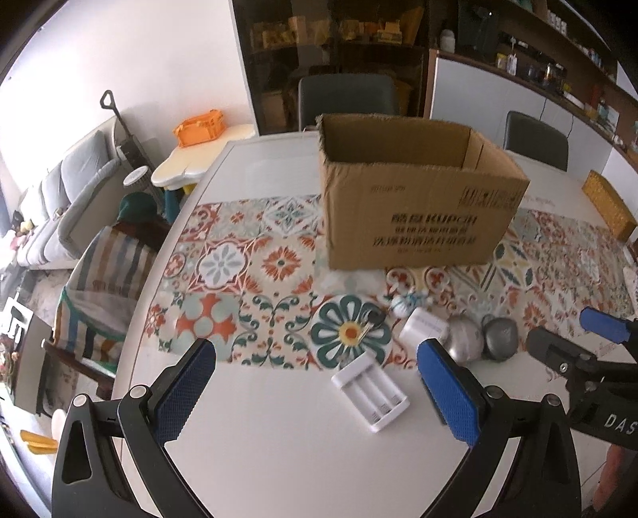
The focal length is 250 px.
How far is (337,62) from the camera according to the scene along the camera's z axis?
854 mm

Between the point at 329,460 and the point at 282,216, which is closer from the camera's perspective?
the point at 329,460

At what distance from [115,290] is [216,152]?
1.041 metres

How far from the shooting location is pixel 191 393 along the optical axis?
0.079 m

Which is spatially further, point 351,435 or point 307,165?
point 307,165

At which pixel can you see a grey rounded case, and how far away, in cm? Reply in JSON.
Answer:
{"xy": [501, 339], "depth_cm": 21.1}

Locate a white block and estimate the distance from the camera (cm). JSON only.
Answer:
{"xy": [424, 330], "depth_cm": 21.5}

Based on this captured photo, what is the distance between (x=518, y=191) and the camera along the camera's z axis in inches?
7.31

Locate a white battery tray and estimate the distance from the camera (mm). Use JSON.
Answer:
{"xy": [370, 393], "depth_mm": 220}

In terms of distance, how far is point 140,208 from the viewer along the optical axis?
385 mm

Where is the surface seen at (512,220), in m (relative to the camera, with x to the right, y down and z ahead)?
(0.377, -0.097, 0.351)

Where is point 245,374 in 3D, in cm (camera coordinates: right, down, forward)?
(-7.8, 11.5, 24.6)

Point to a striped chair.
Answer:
[100, 287]

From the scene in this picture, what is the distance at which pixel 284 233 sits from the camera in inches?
14.36

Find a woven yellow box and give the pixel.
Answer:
(610, 209)

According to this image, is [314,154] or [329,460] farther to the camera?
[314,154]

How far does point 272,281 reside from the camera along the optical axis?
315 mm

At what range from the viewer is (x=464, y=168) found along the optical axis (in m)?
0.310

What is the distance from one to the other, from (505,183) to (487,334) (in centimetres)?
16.5

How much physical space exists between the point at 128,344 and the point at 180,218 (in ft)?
0.836

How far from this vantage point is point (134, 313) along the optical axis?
29.8cm

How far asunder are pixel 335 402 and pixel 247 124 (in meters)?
1.581

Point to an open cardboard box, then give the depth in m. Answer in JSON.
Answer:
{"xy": [415, 207], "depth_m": 0.219}
